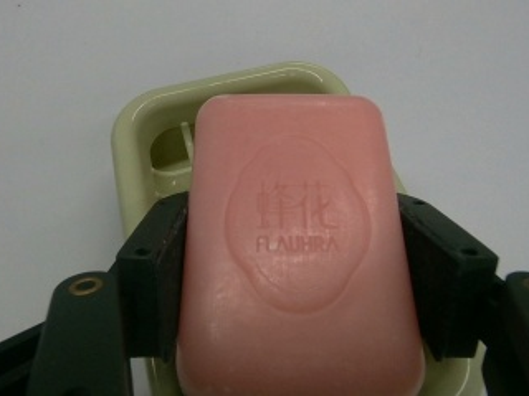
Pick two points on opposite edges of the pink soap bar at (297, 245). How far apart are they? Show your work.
Physical span ≈ 4.7 cm
Endpoints: (187, 245), (402, 245)
Apparent span = 402 − 187 = 215 px
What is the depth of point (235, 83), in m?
0.13
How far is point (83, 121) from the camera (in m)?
0.16
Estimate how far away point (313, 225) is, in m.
0.08
